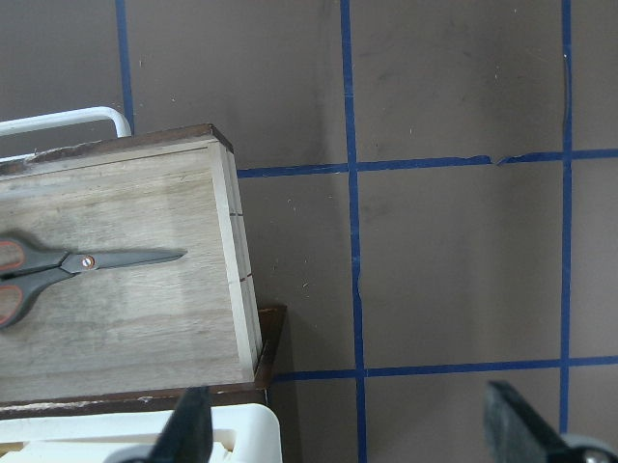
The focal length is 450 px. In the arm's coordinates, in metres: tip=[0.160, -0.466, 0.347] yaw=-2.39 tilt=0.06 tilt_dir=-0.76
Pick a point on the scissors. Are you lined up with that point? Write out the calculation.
Scissors: pixel (29, 269)
Spot straight below the gripper: (325, 271)
Error right in the picture ≈ -0.253 m
Error up in the picture ≈ 0.024 m
Picture right, in the arm's axes = (cos(yaw), sin(yaw)) = (cos(-2.39), sin(-2.39)) = (-0.731, -0.683)
Picture up, in the arm's axes = (-sin(yaw), cos(yaw)) = (0.683, -0.731)
Move = error right · picture right + error up · picture up = -0.253 · (-0.731, -0.683) + 0.024 · (0.683, -0.731) = (0.201, 0.155) m
Goal = tip + move = (0.160, -0.466) + (0.201, 0.155) = (0.361, -0.311) m
Length of the move = √(0.201² + 0.155²) = 0.254 m
Lined up (within 0.02 m)? 0.254 ≥ 0.02, so no
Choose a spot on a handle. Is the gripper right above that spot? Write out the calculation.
Handle: pixel (99, 113)
Spot straight below the gripper: (325, 271)
Error right in the picture ≈ -0.178 m
Error up in the picture ≈ 0.148 m
Picture right, in the arm's axes = (cos(yaw), sin(yaw)) = (cos(-2.39), sin(-2.39)) = (-0.731, -0.683)
Picture up, in the arm's axes = (-sin(yaw), cos(yaw)) = (0.683, -0.731)
Move = error right · picture right + error up · picture up = -0.178 · (-0.731, -0.683) + 0.148 · (0.683, -0.731) = (0.231, 0.013) m
Goal = tip + move = (0.160, -0.466) + (0.231, 0.013) = (0.391, -0.453) m
Length of the move = √(0.231² + 0.013²) = 0.231 m
Lined up (within 0.02 m)? 0.231 ≥ 0.02, so no
